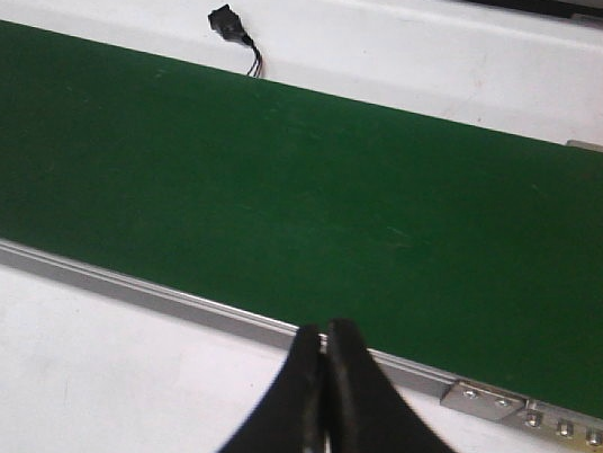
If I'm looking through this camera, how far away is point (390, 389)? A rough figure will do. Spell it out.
Nine centimetres.

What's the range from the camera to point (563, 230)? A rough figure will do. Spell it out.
Twenty-nine centimetres.

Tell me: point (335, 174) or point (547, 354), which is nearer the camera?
Point (547, 354).

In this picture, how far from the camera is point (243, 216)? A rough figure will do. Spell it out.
Thirty-one centimetres.

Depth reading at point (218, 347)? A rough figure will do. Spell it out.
Thirty-five centimetres.

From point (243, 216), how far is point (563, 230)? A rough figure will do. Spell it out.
Seventeen centimetres.

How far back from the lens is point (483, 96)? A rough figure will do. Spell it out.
Forty-one centimetres.

